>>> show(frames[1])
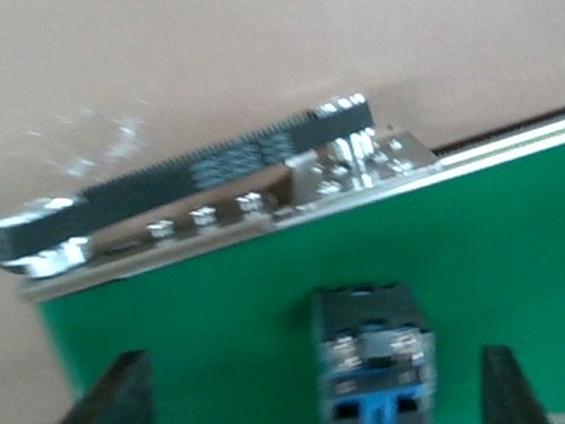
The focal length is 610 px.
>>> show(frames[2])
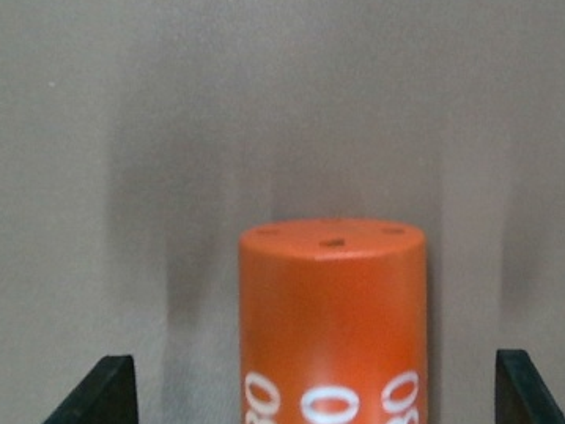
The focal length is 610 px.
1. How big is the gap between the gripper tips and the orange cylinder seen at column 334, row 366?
3.7 cm
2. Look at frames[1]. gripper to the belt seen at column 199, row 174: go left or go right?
Left
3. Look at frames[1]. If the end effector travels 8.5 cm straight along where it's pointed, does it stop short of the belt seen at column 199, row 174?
No
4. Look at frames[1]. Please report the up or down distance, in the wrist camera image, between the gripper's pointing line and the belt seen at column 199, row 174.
Up by 4.7 cm
